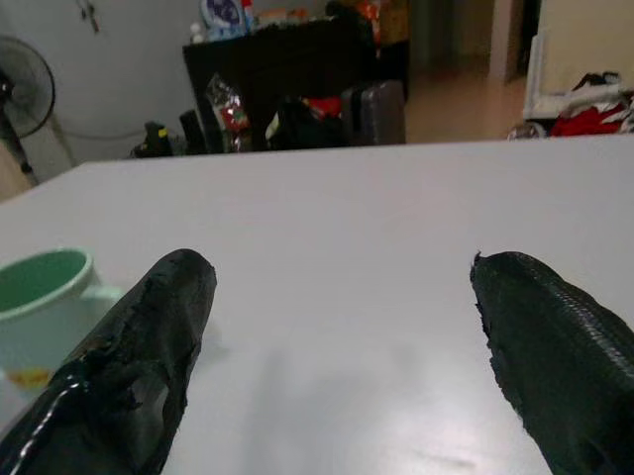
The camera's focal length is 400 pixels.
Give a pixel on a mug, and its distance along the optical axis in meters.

(45,307), 0.236 metres

